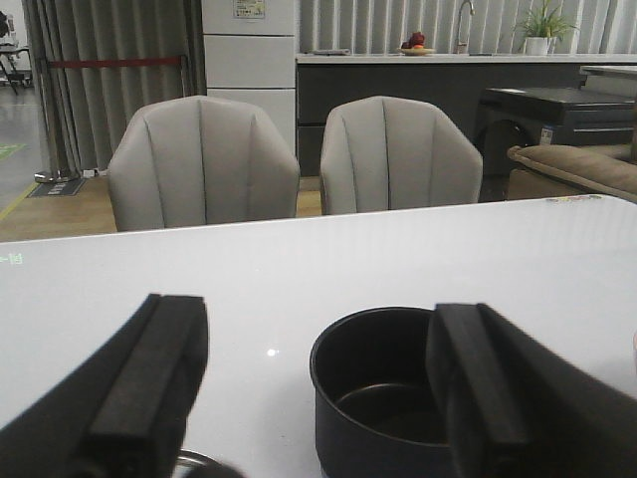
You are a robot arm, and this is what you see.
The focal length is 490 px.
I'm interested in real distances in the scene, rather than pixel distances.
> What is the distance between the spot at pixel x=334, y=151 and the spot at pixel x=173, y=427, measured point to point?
about 124.7 cm
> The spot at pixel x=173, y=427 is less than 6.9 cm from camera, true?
no
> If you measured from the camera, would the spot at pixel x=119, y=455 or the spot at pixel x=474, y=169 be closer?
the spot at pixel x=119, y=455
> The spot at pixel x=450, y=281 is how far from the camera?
about 70.4 cm
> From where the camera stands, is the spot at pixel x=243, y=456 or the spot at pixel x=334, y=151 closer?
the spot at pixel x=243, y=456
